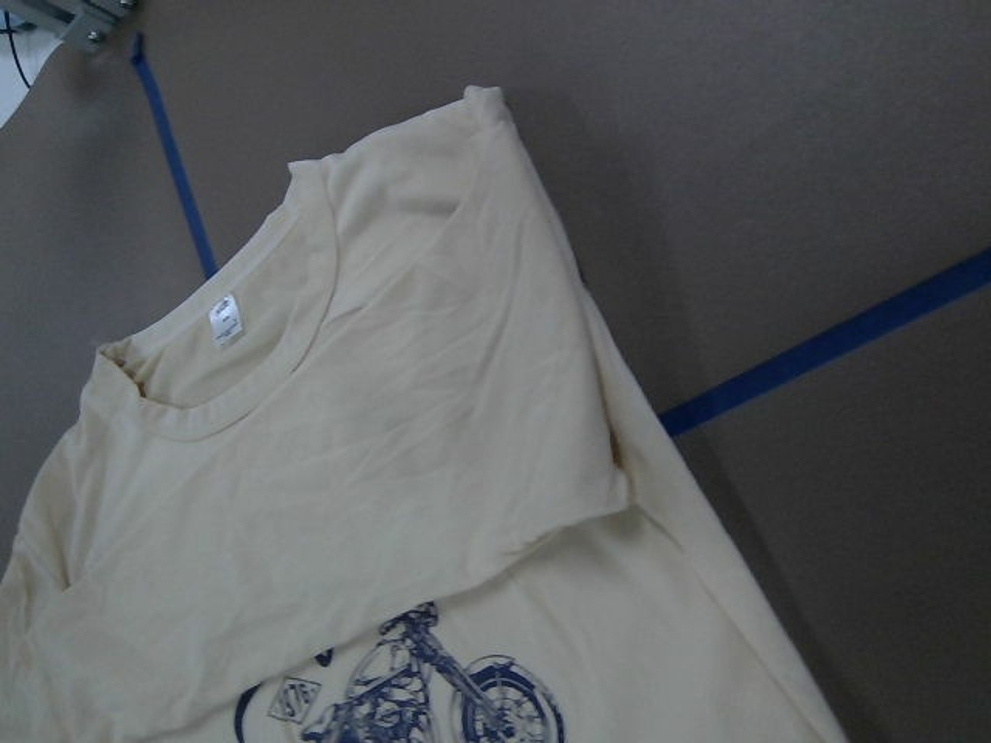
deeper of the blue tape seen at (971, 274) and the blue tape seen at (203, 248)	the blue tape seen at (203, 248)
